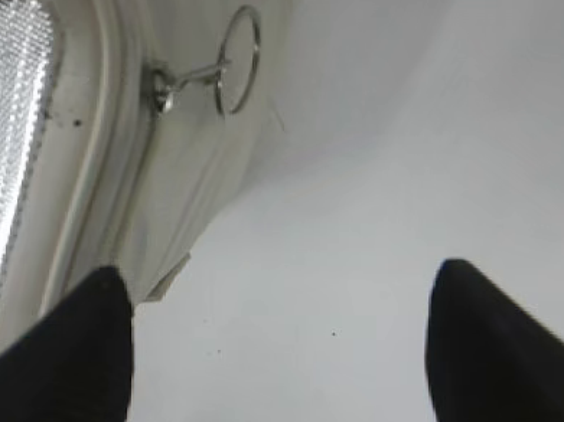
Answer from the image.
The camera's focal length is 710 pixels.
Question: Which one is closer to the lens, the spot at pixel [540, 196] or the spot at pixel [241, 366], in this image?
Answer: the spot at pixel [540, 196]

Question: Which is nearer in depth, the spot at pixel [534, 223] or the spot at pixel [48, 380]?
Answer: the spot at pixel [48, 380]

Question: the depth at the spot at pixel [231, 177]? [centimetres] Roughly is fine. Spell it out.
Answer: twenty-eight centimetres

Question: Using depth, how far is the spot at pixel [267, 153] from the spot at pixel [462, 64]? [centimetres] Roughly is fine. Spell it out.
Answer: eight centimetres

Question: How far apart, point to point, are the spot at pixel [534, 223] and the spot at pixel [231, 177]? [centimetres] Roughly is fine. Spell it out.
Answer: twelve centimetres

Question: What's the depth of the spot at pixel [267, 153] in this frame? [centimetres] Roughly is fine. Spell it out.
Answer: twenty-nine centimetres

